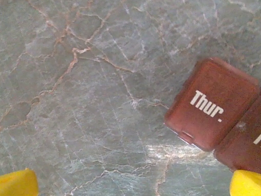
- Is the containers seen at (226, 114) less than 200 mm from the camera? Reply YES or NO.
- YES
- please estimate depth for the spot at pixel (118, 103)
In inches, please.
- ~5 in
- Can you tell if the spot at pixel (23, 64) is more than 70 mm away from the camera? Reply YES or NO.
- YES
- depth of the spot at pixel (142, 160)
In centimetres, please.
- ~14 cm
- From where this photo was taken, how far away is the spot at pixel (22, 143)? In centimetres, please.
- ~19 cm
